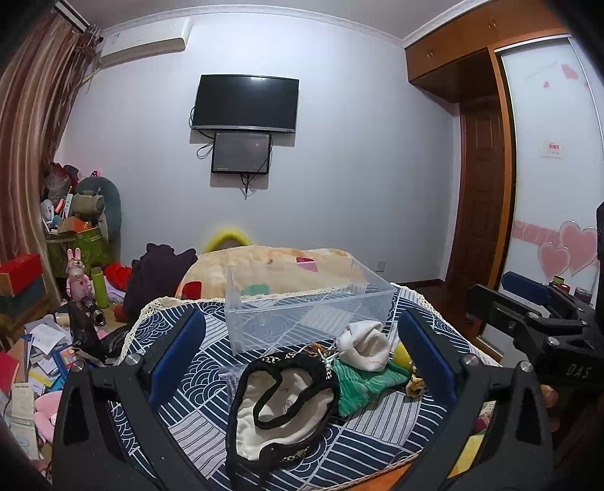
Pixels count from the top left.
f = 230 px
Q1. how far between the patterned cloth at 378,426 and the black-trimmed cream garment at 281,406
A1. 0.11 m

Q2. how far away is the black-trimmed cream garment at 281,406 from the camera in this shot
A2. 0.18 m

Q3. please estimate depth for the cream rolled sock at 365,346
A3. 0.25 m

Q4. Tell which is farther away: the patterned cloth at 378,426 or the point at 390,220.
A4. the point at 390,220

